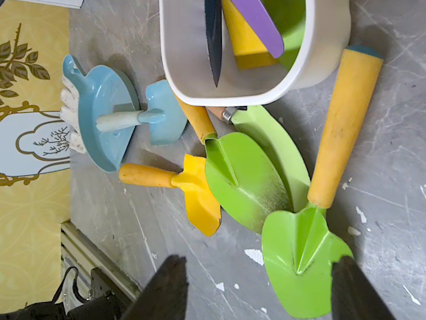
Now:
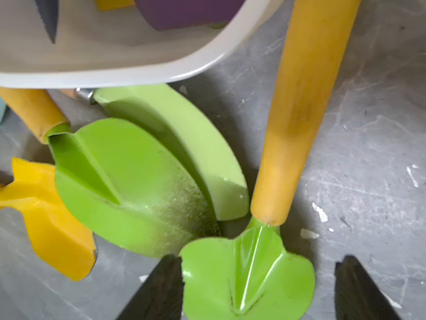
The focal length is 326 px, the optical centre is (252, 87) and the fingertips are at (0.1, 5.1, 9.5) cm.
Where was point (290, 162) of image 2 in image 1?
[330, 165]
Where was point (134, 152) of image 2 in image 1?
[248, 155]
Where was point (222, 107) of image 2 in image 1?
[302, 133]
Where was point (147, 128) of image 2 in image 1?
[257, 142]
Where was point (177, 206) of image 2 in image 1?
[269, 195]
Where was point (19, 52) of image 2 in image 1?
[198, 88]
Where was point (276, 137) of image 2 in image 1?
[323, 149]
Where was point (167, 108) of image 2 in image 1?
[269, 130]
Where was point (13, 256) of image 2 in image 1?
[175, 224]
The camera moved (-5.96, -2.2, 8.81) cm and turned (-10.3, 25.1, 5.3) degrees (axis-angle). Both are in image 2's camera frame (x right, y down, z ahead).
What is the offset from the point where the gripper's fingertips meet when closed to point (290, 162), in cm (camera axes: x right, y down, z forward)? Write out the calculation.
Match in image 1: (330, 165)
Lens distortion: small
Corrected for the turn = (330, 165) rotated by (10.3, -25.1, -5.3) degrees = (188, 103)
Parallax in x = 188 - 290 = -102 px
Pixels from centre = 188 - 252 = -64 px
Depth = (focal length × move right - pixels from centre × move ahead) / parallax = (326 × (-5.96) - (-64) × 8.81) / (-102) = (-1942.96 - (-563.84)) / (-102) = -1379.12 / (-102) = 13.5 cm
Right of the camera ≈ 1.6 cm
Down from the camera ≈ 2.9 cm
From the fingertips = (right, down, depth) - fingertips = (1.6, 2.9, 13.5) - (0.1, 5.1, 9.5) = (1.5, -2.2, 4.0) cm
If I closed now, would that point be between the fingertips? no
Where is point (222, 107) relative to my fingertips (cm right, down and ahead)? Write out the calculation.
Match in image 1: (302, 133)
Lens distortion: small
Corrected for the turn = (302, 133) rotated by (10.3, -25.1, -5.3) degrees = (158, 76)
Parallax in x = 158 - 222 = -64 px
Pixels from centre = 158 - 252 = -94 px
Depth = (focal length × move right - pixels from centre × move ahead) / parallax = (326 × (-5.96) - (-94) × 8.81) / (-64) = (-1942.96 - (-828.14)) / (-64) = -1114.82 / (-64) = 17.4 cm
Right of the camera = (x - centre x) × depth / focal length = (222 - 252) × 17.4 / 326 = -1.6 cm
Down from the camera = (y - centre y) × depth / focal length = (107 - 87) × 17.4 / 326 = 1.1 cm
From the fingertips = (right, down, depth) - fingertips = (-1.6, 1.1, 17.4) - (0.1, 5.1, 9.5) = (-1.7, -4.0, 7.9) cm
If I closed now, would that point be between the fingertips? no
